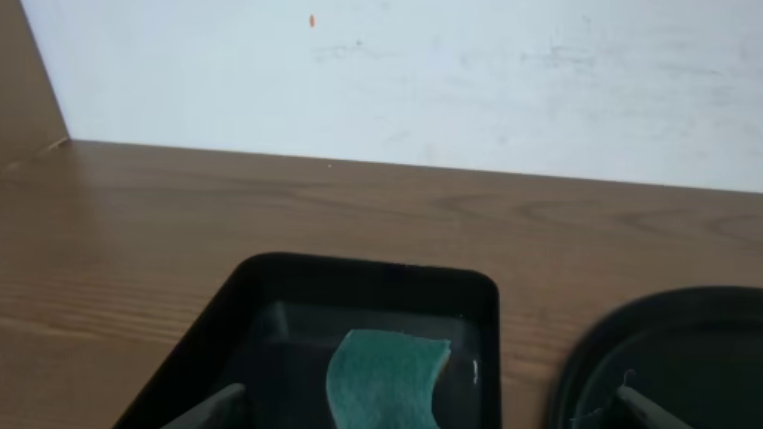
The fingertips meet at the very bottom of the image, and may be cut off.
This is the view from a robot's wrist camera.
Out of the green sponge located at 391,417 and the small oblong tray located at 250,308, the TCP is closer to the green sponge.
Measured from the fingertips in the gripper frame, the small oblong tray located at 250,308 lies 13.3 cm to the left, 12.7 cm down and 22.5 cm forward.
